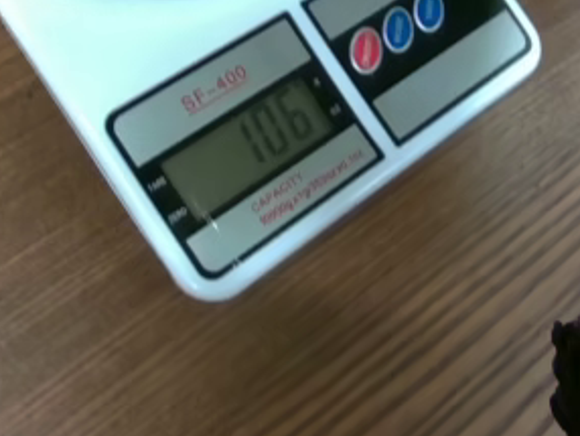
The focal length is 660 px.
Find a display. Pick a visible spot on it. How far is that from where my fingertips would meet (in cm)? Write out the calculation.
Where the fingertips would meet: at (255, 356), depth ≈ 9.5 cm
Display: at (276, 128), depth ≈ 20.0 cm
Ahead = object depth - fingertip depth = 20.0 - 9.5 = 10.5 cm
Right of the fingertips ≈ 0.5 cm
Down from the fingertips ≈ -3.2 cm
Straight-line distance = √(ahead² + right² + down²) = √(10.5² + 0.5² + (-3.2)²) = 11.0 cm
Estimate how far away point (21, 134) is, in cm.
20.5
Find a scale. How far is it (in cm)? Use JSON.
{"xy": [268, 47], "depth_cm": 20.5}
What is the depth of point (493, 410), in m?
0.206
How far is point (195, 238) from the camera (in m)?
0.186
